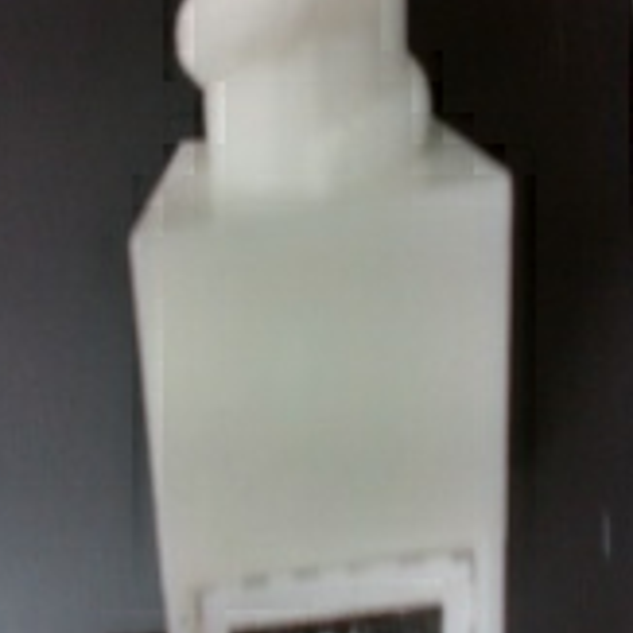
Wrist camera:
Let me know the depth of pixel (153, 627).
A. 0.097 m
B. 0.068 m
A
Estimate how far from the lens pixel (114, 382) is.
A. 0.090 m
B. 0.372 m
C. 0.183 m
A
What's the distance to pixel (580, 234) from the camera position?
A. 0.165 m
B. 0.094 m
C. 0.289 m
B
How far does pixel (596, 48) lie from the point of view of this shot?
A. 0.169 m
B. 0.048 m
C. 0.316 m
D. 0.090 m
D
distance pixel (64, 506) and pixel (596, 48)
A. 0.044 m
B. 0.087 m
B
